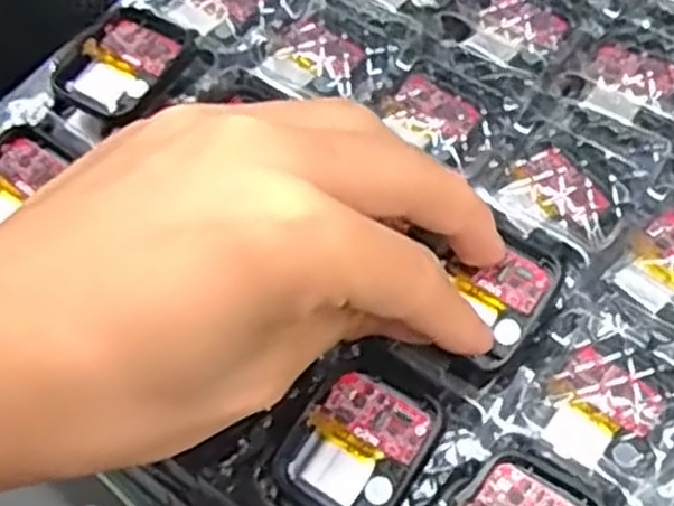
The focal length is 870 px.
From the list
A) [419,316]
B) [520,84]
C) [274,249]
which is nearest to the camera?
[274,249]

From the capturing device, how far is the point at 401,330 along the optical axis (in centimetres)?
24.6

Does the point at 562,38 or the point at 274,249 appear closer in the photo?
the point at 274,249

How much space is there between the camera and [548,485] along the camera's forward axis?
0.223m

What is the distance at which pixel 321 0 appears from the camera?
32.4 centimetres

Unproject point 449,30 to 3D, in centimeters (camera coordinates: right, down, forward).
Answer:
(4.1, -8.0, 31.1)

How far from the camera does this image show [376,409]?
0.243 m

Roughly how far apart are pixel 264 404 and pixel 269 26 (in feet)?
0.518

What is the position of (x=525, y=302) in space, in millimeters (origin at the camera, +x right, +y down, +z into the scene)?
(57, 15, 255)

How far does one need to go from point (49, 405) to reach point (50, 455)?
0.013 m

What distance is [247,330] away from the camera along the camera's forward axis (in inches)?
7.62

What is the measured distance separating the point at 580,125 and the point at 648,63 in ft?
0.117

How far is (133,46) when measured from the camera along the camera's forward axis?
1.048ft

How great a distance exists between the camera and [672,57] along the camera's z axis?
0.944 feet

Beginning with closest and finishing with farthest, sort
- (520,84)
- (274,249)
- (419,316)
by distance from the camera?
(274,249), (419,316), (520,84)

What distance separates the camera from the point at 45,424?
19.0 cm

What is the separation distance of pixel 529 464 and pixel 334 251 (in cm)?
8.5

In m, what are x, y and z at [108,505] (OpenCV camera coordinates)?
(-0.254, 0.287, 1.035)

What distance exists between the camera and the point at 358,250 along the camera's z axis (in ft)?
0.634

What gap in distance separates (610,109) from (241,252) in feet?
0.521

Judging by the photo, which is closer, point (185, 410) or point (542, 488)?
point (185, 410)

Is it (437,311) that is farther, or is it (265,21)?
(265,21)

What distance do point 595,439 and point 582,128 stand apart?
0.343ft
